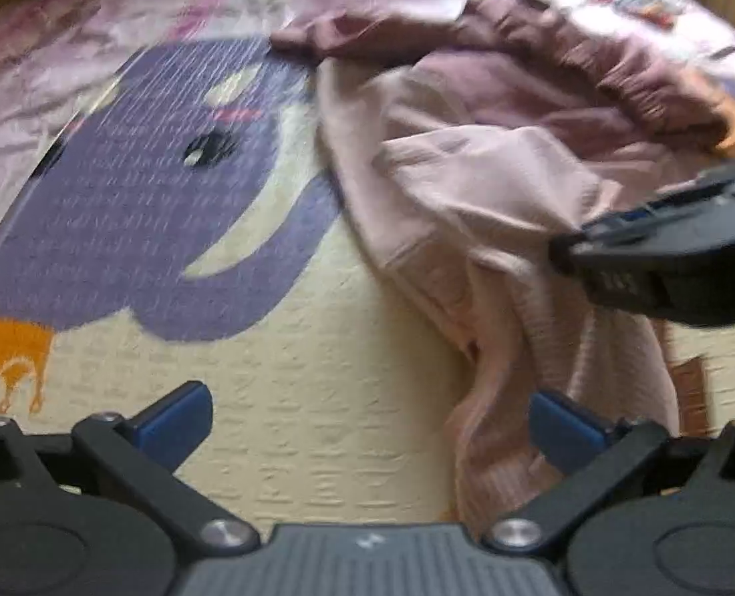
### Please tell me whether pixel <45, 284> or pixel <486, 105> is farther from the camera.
Between pixel <486, 105> and pixel <45, 284>, the one that lies farther from the camera is pixel <486, 105>.

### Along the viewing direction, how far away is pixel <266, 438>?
The distance between the camera and pixel <266, 438> comes out to 246 millimetres.

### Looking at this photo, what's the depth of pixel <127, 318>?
Pixel <127, 318> lies at roughly 292 millimetres from the camera.

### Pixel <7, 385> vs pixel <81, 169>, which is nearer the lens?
Between pixel <7, 385> and pixel <81, 169>, the lens is nearest to pixel <7, 385>.

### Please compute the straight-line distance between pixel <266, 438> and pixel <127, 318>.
The estimated distance from pixel <127, 318> to pixel <266, 438> is 125 millimetres.

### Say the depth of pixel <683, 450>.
In camera coordinates, pixel <683, 450> has a depth of 81 millimetres.

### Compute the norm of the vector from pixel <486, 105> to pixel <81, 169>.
The segment joining pixel <486, 105> and pixel <81, 169> has a length of 364 millimetres.

